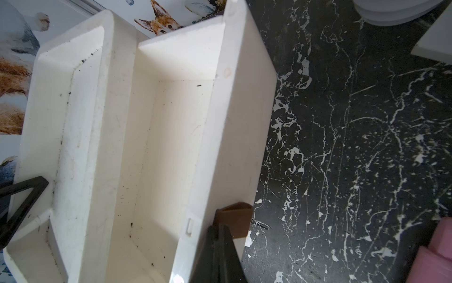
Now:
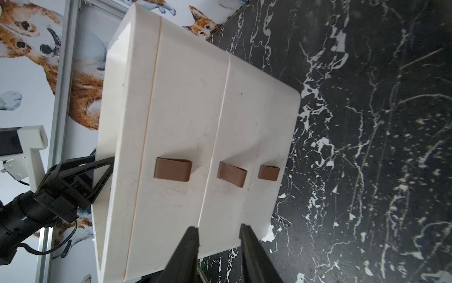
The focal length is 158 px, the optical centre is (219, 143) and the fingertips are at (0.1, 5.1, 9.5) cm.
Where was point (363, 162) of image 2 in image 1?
[327, 168]
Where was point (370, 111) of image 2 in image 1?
[330, 127]
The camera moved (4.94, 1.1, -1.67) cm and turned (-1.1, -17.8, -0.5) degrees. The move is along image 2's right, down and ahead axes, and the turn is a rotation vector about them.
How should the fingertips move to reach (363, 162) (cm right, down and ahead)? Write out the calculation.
In image 1: (327, 168)
Lens distortion: small
Corrected for the turn = (327, 168) rotated by (1.1, 17.8, 0.5) degrees = (421, 174)
Parallax in x = 421 - 363 = 58 px
Pixels from centre = 421 - 219 = 202 px
Depth = (focal length * move right - pixels from centre * move ahead) / parallax = (158 * 4.94 - 202 * (-1.67)) / 58 = (780.52 - (-337.34)) / 58 = 1117.86 / 58 = 19.3 cm
Right of the camera: about 17.7 cm
Down from the camera: about 2.1 cm
From the fingertips = (right, down, depth) - fingertips = (17.7, 2.1, 19.3) - (0.1, 5.1, 9.5) = (17.6, -3.0, 9.8) cm
Between the fingers? no
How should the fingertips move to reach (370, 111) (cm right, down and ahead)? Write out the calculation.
In image 1: (330, 127)
Lens distortion: small
Corrected for the turn = (330, 127) rotated by (1.1, 17.8, 0.5) degrees = (429, 119)
Parallax in x = 429 - 370 = 59 px
Pixels from centre = 429 - 219 = 210 px
Depth = (focal length * move right - pixels from centre * move ahead) / parallax = (158 * 4.94 - 210 * (-1.67)) / 59 = (780.52 - (-350.7)) / 59 = 1131.22 / 59 = 19.2 cm
Right of the camera: about 18.4 cm
Down from the camera: about -3.6 cm
From the fingertips = (right, down, depth) - fingertips = (18.4, -3.6, 19.2) - (0.1, 5.1, 9.5) = (18.3, -8.7, 9.7) cm
Between the fingers? no
